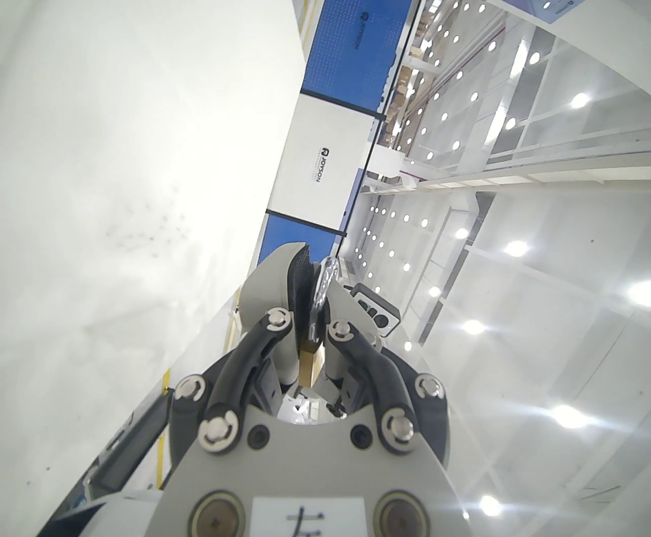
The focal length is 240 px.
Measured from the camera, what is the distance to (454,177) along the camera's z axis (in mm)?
7576

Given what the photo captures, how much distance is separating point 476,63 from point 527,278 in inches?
294.24

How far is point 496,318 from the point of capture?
6209 mm

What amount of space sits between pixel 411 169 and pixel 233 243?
33.620 ft

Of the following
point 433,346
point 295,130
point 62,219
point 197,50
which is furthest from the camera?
point 433,346

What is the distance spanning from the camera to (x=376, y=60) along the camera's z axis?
7.604ft

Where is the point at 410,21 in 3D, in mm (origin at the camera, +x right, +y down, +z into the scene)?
(928, -2445, 2229)

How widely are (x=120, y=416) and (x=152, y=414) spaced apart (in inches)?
78.17

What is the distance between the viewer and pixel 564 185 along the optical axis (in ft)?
16.633

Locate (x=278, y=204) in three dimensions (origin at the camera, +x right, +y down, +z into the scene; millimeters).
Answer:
(-436, -750, 2845)

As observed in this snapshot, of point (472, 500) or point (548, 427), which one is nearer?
point (548, 427)

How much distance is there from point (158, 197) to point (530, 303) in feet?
24.152

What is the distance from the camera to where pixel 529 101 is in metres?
5.880

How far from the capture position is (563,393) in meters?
4.391

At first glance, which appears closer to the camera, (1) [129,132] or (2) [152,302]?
(1) [129,132]

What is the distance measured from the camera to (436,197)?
9.334 meters

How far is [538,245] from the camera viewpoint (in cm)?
549.3

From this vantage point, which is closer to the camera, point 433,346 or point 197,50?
point 197,50

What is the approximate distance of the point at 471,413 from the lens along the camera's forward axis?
628.3cm

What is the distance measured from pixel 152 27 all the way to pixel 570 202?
293.45 inches

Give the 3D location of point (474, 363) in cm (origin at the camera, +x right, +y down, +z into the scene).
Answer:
(436.2, 262.6, 655.0)

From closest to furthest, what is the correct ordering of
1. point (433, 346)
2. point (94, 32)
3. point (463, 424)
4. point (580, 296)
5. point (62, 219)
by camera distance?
point (94, 32)
point (62, 219)
point (580, 296)
point (463, 424)
point (433, 346)

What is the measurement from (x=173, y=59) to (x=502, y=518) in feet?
28.162
